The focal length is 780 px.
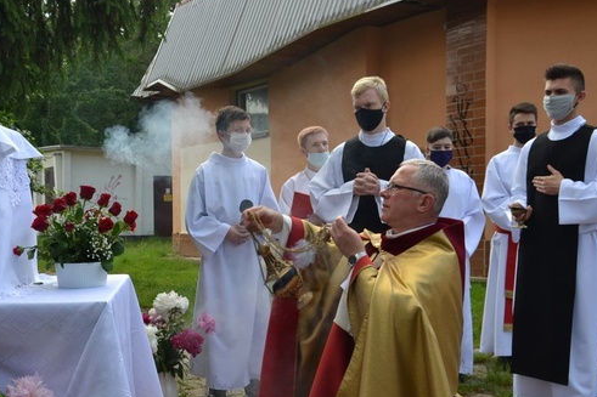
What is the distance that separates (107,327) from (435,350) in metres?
1.35

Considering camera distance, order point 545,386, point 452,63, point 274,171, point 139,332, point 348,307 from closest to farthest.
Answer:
point 348,307, point 139,332, point 545,386, point 452,63, point 274,171

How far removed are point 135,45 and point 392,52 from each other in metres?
4.85

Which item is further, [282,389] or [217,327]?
[217,327]

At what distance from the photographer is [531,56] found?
10.9m

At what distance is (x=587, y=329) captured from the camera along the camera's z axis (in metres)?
5.21

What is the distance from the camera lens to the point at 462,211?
22.5 ft

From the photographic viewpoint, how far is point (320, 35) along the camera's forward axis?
1353cm

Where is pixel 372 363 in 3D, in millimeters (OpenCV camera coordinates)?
(301, 673, 3166)

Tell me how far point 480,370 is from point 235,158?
2.90 metres

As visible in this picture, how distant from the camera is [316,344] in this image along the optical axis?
3.76m

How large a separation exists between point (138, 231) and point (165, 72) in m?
12.6

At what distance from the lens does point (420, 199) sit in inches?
139

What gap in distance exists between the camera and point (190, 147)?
1879cm

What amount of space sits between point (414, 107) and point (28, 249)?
9.07 metres

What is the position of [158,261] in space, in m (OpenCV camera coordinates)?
(-3.00, 1.36, 16.51)

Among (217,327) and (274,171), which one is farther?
(274,171)

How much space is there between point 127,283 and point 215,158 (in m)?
2.19

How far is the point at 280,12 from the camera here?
47.1 ft

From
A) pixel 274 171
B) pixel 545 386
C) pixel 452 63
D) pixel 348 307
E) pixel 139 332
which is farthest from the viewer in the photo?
pixel 274 171

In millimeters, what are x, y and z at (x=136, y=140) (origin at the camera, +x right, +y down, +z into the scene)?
(-7068, -2553, 33812)

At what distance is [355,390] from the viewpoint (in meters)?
3.20

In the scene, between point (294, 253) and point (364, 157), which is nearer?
point (294, 253)
